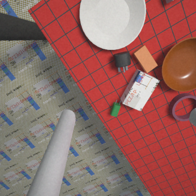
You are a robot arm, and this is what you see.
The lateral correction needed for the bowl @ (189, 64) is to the right.
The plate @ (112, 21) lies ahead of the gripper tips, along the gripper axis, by 322 mm.
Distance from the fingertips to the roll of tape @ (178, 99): 394 mm.
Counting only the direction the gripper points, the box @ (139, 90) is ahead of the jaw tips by 281 mm.
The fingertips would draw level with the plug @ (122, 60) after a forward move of 281 mm.
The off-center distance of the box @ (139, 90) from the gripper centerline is 96 mm right.
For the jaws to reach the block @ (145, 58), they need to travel 108 mm right, 6 mm up and 302 mm forward.
